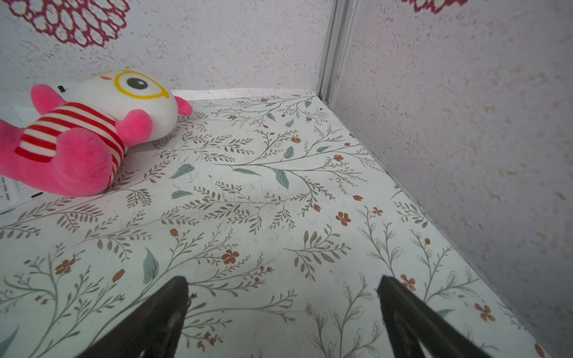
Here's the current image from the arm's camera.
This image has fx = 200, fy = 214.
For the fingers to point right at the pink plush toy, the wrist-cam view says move up.
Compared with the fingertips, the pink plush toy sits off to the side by 8 inches to the left.
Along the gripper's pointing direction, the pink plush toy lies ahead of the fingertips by 4 inches.
